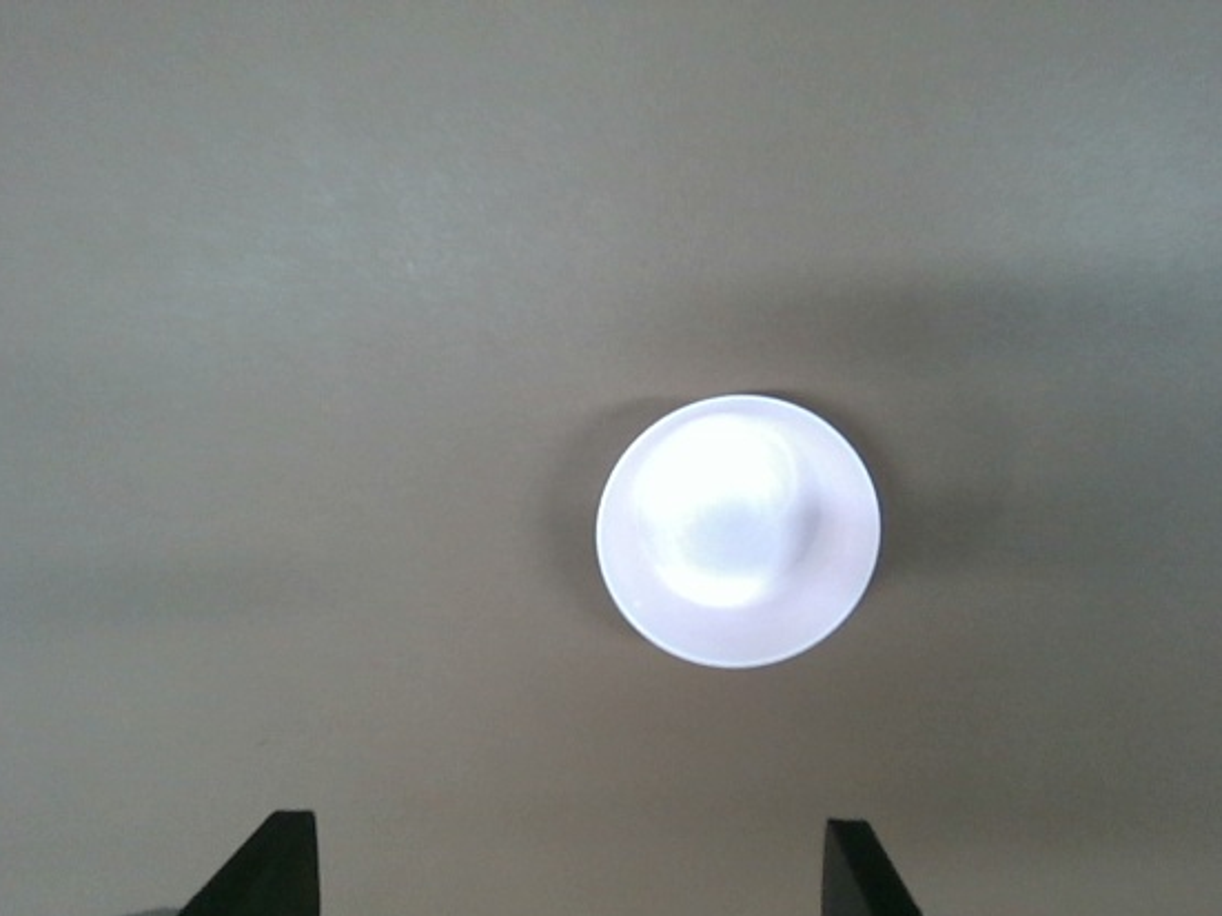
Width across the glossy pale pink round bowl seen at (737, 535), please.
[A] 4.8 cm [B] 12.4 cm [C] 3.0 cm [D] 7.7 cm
[B] 12.4 cm
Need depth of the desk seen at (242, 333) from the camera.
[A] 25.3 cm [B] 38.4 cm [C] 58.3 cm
[B] 38.4 cm
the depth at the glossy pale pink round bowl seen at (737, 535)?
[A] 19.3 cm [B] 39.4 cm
[B] 39.4 cm
